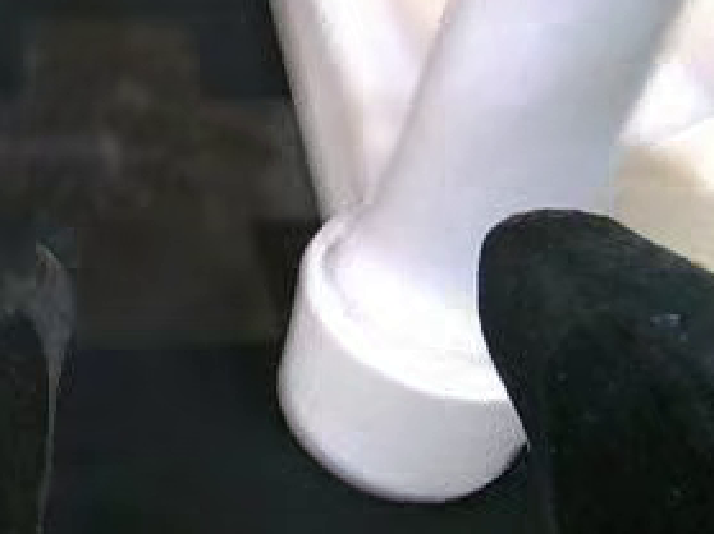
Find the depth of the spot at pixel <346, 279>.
I'd estimate 22.8 centimeters.
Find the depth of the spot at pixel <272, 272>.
I'd estimate 28.2 centimeters.
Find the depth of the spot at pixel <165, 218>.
I'd estimate 28.7 centimeters.
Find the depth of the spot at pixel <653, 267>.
I'd estimate 8.9 centimeters.
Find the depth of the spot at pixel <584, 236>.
I'd estimate 9.7 centimeters.
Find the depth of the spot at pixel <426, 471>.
I'd estimate 23.5 centimeters.
